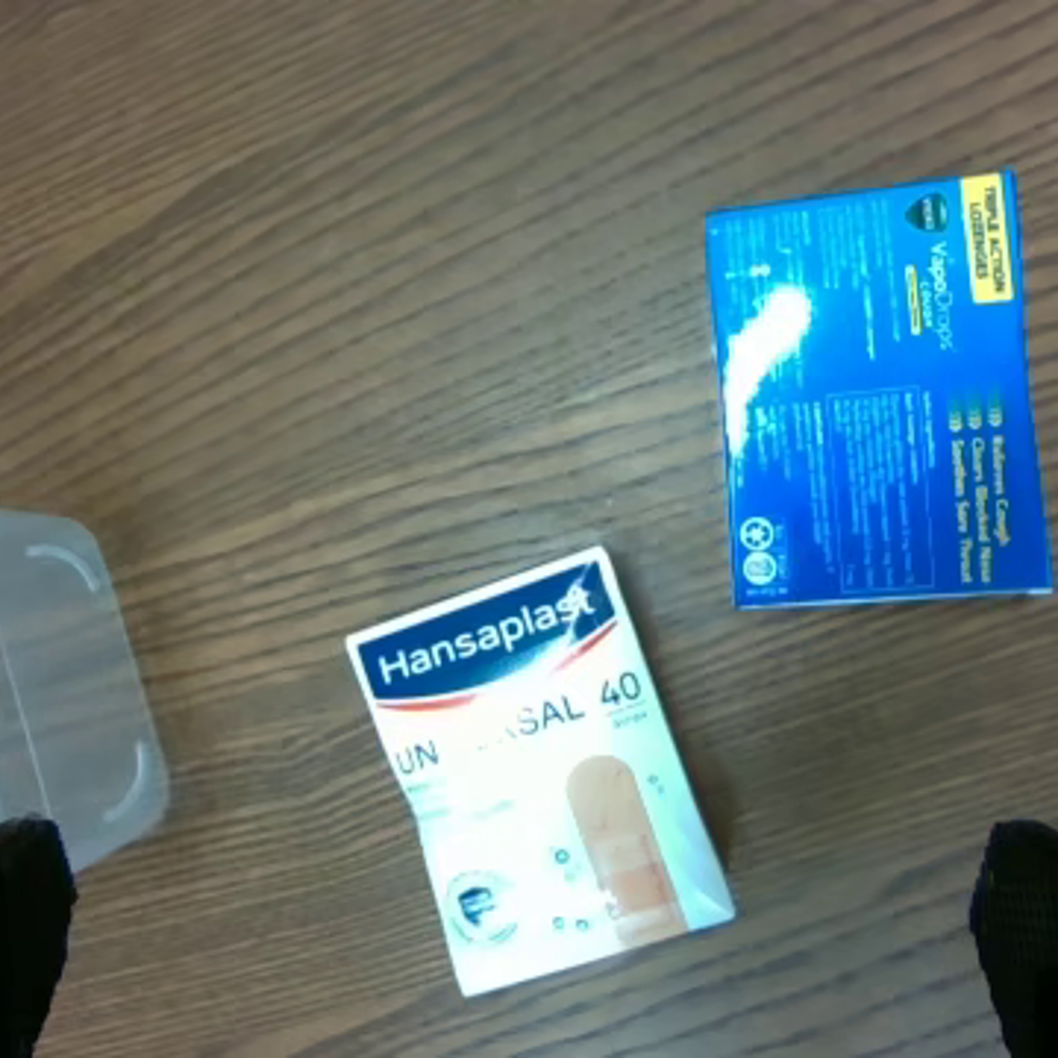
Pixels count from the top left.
1. Tell me the width of the blue box in the real world. (Unit: inches) Return JSON.
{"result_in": 3.1}
2. Can you estimate how long the blue box is (inches)? Return JSON.
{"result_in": 4.3}
